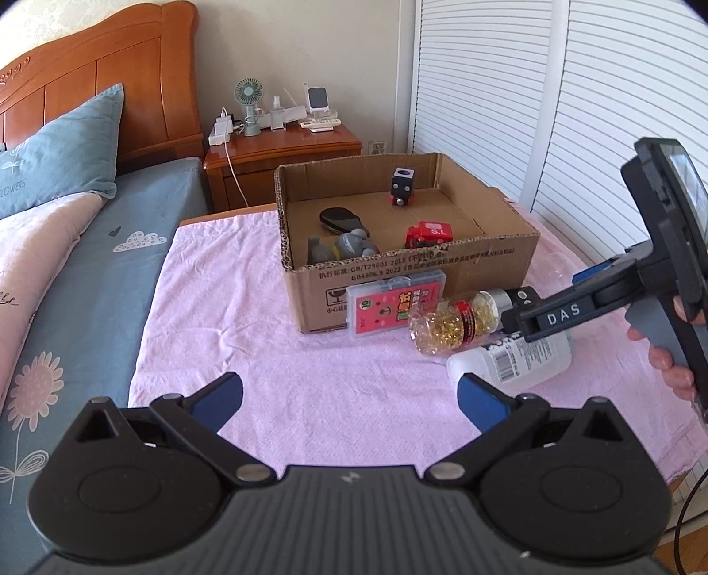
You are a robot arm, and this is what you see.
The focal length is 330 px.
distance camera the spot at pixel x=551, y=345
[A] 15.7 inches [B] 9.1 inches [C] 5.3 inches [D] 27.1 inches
B
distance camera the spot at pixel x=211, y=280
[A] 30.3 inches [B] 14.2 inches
B
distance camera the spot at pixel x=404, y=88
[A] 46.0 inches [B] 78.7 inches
A
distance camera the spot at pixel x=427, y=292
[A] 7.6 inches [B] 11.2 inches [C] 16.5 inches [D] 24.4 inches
B
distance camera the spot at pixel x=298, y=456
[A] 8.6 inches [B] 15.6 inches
A
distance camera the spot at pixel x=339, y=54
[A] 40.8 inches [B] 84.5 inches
A
